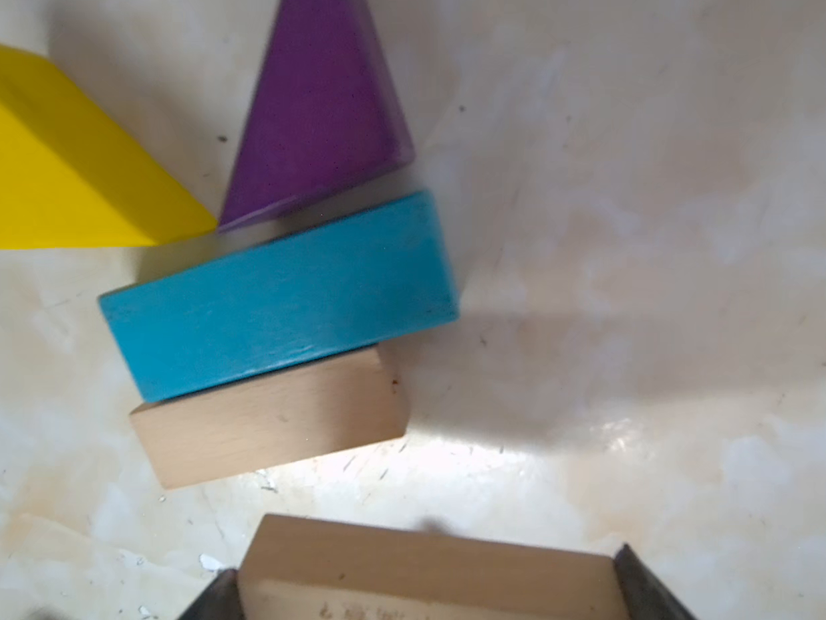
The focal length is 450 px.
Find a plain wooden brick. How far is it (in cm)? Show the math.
Pixel: (270, 419)
Edge pixels: (147, 453), (402, 387)
Apparent size = √((402 - 147)² + (453 - 387)²) = 263 px
True size ≈ 7.7 cm
Distance = focal length × true size / apparent size = 450 × 7.7 / 263 = 13.2 cm
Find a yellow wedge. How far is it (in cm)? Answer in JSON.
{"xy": [47, 148], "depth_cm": 9.3}
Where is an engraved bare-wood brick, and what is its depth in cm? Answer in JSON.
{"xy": [432, 614], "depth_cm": 8.5}
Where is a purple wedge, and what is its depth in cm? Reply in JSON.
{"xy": [318, 93], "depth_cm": 8.6}
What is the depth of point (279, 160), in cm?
9.0
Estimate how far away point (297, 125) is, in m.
0.09
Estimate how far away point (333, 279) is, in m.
0.11
